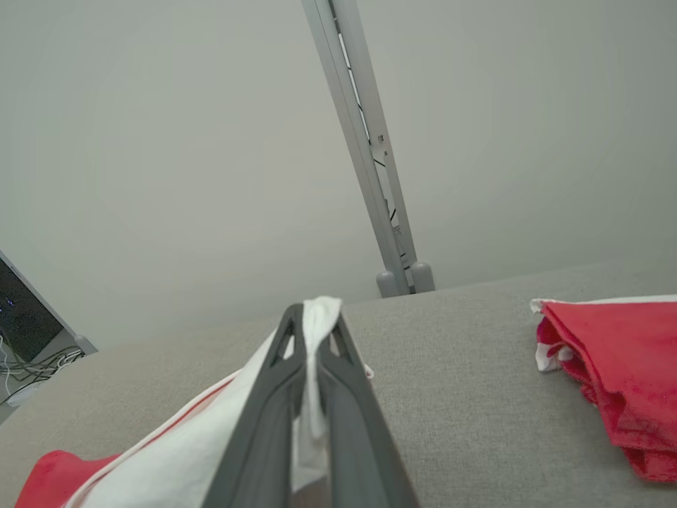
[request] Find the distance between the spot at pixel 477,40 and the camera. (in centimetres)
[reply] 54 centimetres
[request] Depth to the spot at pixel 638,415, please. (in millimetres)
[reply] 174 millimetres
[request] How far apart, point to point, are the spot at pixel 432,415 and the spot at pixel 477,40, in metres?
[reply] 0.53 metres
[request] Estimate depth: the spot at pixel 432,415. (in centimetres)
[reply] 27 centimetres
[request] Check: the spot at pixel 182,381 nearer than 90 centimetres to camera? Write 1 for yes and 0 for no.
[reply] 1
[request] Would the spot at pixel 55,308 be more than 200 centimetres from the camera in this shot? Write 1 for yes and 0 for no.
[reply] 0
